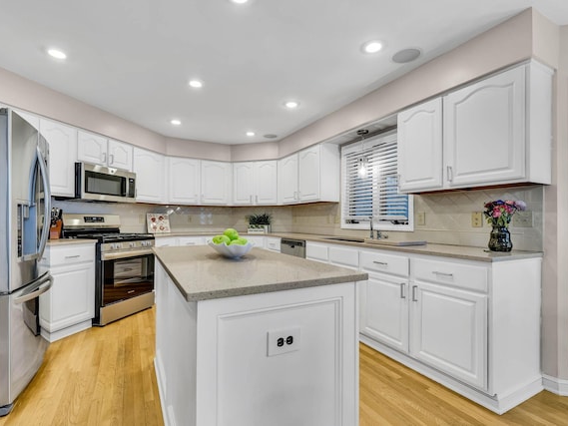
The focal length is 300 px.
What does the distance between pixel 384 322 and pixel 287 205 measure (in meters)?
2.57

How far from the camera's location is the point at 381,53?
2.38 m

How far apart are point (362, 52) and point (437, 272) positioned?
5.69 feet

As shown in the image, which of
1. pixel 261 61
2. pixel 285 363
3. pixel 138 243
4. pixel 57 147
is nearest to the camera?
pixel 285 363

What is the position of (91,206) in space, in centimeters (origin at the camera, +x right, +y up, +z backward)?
(-241, 9, -374)

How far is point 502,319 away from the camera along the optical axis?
1.86 m

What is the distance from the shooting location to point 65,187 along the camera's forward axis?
3110 mm

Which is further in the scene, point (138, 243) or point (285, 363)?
point (138, 243)

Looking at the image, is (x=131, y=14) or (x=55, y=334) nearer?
(x=131, y=14)

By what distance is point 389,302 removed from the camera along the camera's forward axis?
2.48 meters

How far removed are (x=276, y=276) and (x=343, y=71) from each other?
2186 mm

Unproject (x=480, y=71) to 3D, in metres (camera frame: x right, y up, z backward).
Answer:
(1.35, 0.97, -2.13)

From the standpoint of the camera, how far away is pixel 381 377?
7.19 ft

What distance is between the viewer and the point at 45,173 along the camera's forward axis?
83.7 inches

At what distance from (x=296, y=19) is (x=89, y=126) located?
8.71 feet

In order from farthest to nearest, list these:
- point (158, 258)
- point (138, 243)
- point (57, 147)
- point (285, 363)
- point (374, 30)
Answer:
1. point (138, 243)
2. point (57, 147)
3. point (374, 30)
4. point (158, 258)
5. point (285, 363)

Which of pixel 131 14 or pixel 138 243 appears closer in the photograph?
pixel 131 14

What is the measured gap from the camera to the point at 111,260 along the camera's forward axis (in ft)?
10.6

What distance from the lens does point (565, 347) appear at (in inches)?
78.4

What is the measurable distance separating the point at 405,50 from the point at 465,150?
879mm

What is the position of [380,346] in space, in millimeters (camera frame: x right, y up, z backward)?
(822, -1140, -2620)

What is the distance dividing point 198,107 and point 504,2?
9.27 ft

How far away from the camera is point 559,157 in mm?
2003
